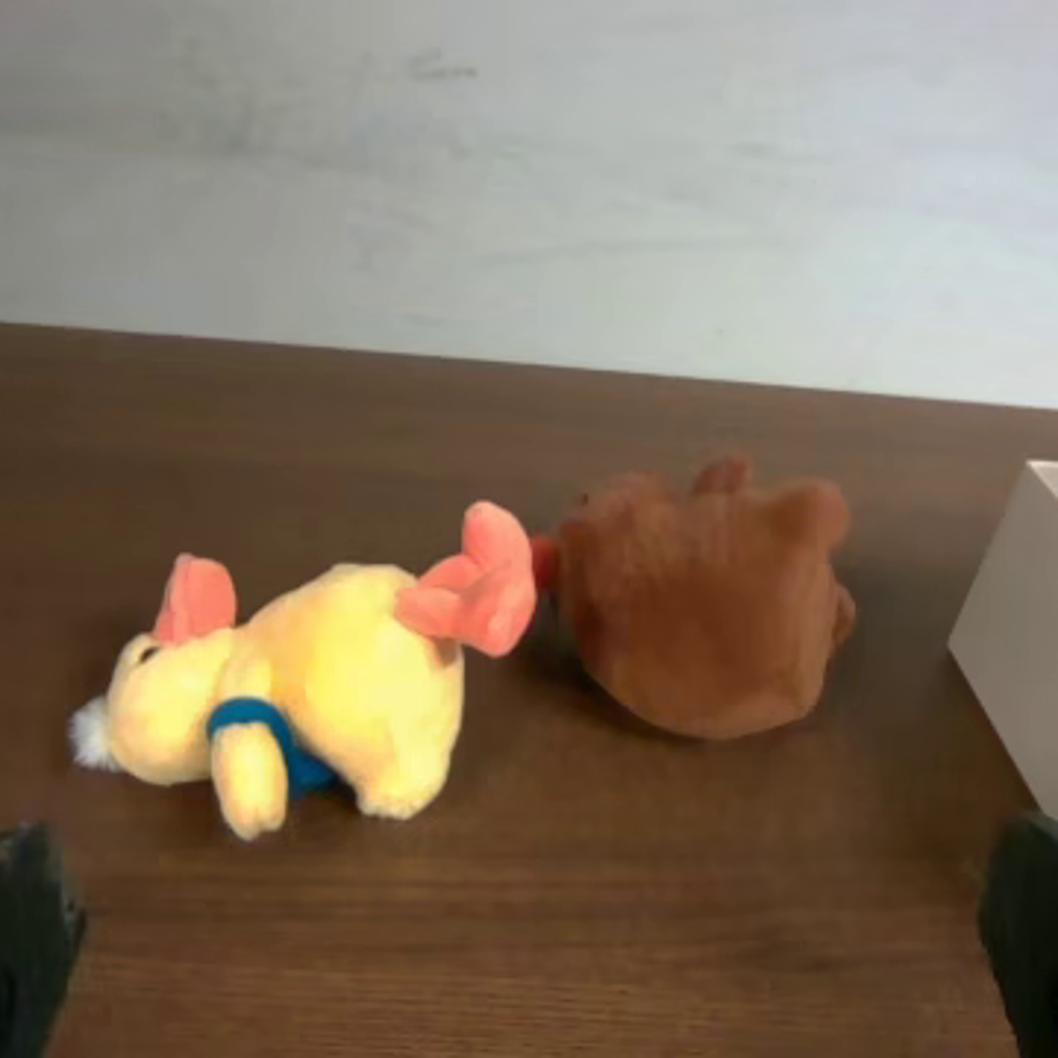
### Give your best guess for how wide the brown plush toy @ <706, 606> is. I need it in centimeters. Tell me briefly.
Just about 9.7cm.

